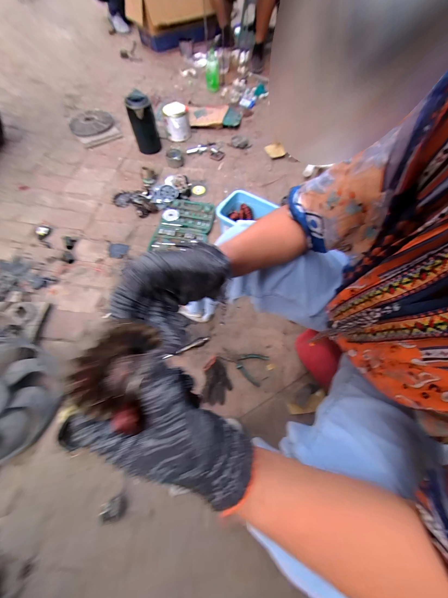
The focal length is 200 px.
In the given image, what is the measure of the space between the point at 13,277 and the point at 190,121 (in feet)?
4.61

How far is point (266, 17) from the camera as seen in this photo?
137.3 cm

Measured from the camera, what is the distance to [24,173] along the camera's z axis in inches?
45.19

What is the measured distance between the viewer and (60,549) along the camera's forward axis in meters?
0.53

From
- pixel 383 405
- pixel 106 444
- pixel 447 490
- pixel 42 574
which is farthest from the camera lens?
pixel 42 574

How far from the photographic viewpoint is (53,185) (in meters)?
1.09

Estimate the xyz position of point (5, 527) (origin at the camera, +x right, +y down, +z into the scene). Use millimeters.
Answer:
(-596, 622, 538)

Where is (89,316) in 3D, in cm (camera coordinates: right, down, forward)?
(-54.3, 6.8, 79.5)

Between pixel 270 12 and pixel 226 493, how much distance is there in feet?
8.26

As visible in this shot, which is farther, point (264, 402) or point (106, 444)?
point (264, 402)

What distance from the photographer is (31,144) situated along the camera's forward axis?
1.25 meters

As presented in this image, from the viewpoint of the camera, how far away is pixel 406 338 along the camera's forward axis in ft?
0.75

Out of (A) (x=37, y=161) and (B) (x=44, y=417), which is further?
(A) (x=37, y=161)

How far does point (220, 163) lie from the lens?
1.19 m

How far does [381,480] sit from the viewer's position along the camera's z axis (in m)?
0.24

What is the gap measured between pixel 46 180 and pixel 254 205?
118.5 cm

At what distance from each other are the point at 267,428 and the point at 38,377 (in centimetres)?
77.7

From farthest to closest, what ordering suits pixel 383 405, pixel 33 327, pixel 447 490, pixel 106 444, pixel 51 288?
pixel 51 288 > pixel 33 327 > pixel 383 405 > pixel 447 490 > pixel 106 444

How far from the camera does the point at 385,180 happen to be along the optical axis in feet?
0.66

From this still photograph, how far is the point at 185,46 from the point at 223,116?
1057mm

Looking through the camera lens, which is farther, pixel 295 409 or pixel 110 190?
pixel 110 190

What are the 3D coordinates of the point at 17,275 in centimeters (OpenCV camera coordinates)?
(-89.3, -10.3, 85.2)

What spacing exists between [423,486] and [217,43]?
2589 mm
